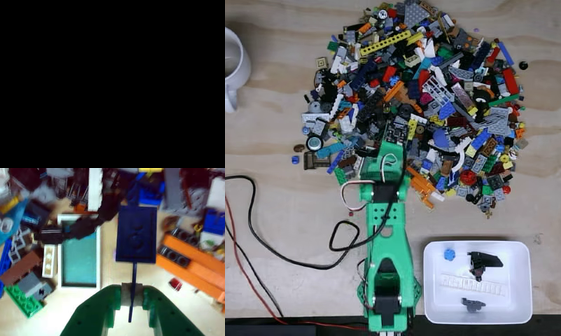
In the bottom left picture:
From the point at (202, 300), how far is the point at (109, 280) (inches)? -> 3.7 inches
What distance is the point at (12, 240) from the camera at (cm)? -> 14.9 centimetres
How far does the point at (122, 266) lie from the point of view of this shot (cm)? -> 15.9 centimetres
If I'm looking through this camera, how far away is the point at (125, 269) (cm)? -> 15.9 centimetres
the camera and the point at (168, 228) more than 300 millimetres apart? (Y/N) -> N
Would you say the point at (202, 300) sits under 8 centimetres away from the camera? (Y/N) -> N
